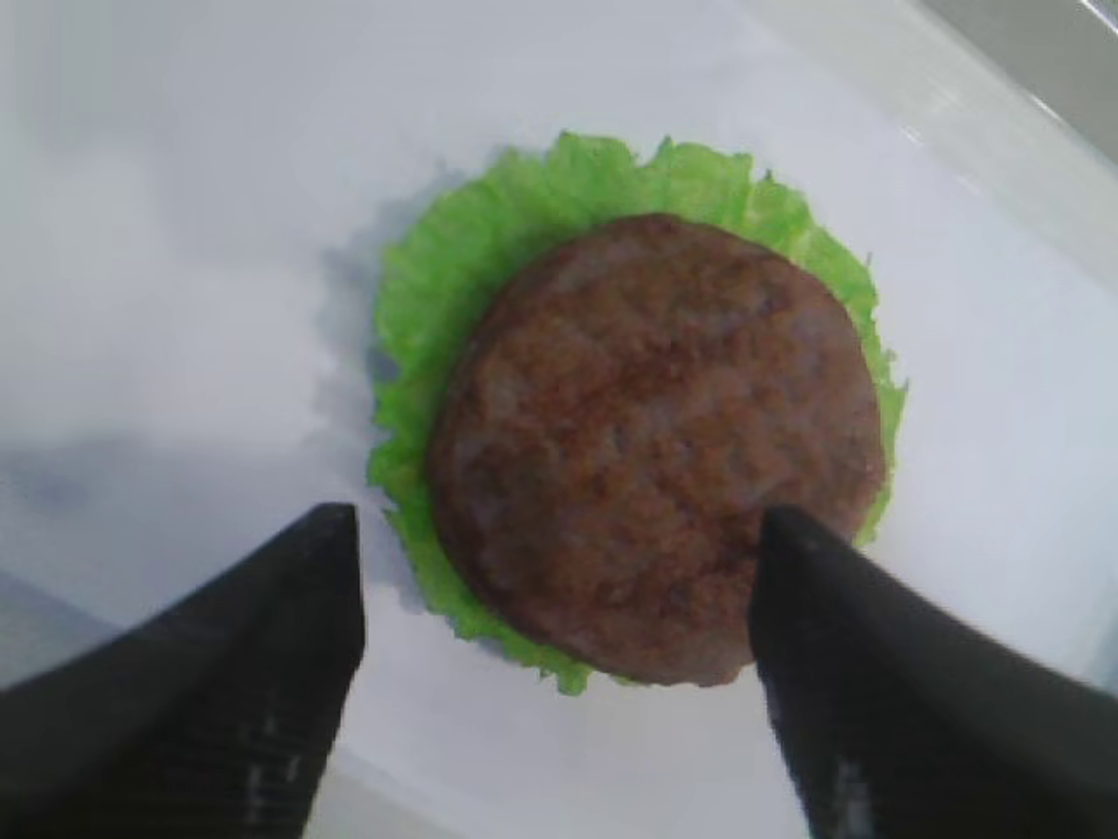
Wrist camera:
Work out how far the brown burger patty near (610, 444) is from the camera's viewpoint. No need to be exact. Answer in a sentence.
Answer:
The depth is 0.16 meters.
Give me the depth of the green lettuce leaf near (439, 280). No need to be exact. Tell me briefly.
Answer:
About 0.17 meters.
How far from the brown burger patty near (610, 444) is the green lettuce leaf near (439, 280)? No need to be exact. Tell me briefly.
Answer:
About 0.05 meters, straight-line.
